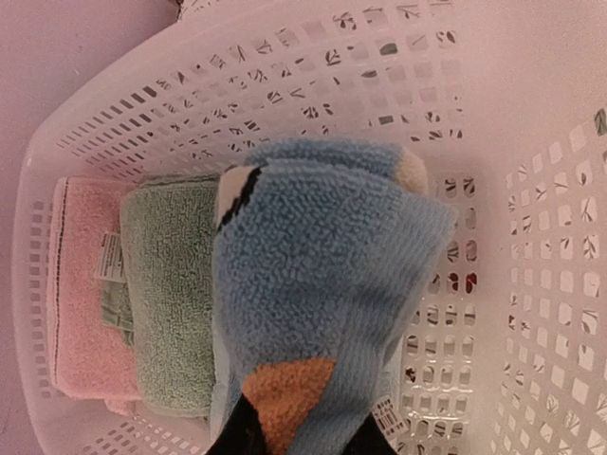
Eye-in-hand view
Input: If I'm looking through this camera, how far away is pixel (503, 382)? Round it. Answer in a sentence.
Output: Pixel (503, 382) appears at a camera distance of 5 inches.
Input: Estimate depth: pixel (175, 377). Round it. Answer in a sentence.
Output: Looking through the camera, pixel (175, 377) is about 6 inches away.
Input: Is pixel (472, 360) further back in the scene than pixel (247, 375)? Reply YES or NO.
Output: YES
Input: Depth comparison between pixel (93, 300) and pixel (526, 25): which is farther? Answer in a sentence.
Output: Of pixel (93, 300) and pixel (526, 25), the more distant from the viewpoint is pixel (93, 300).
Input: How far apart, point to point, are pixel (337, 367) and pixel (503, 382)? Round it. Answer in a sentence.
Output: The estimated distance from pixel (503, 382) to pixel (337, 367) is 4 inches.
